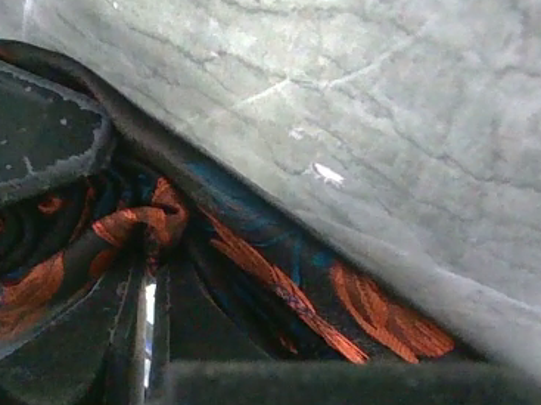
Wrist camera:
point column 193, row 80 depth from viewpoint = 9.1 cm
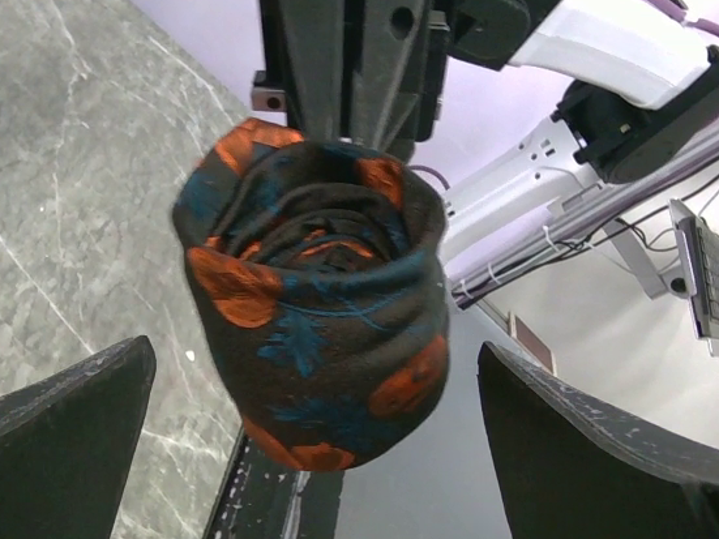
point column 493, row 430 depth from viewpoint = 13.5 cm
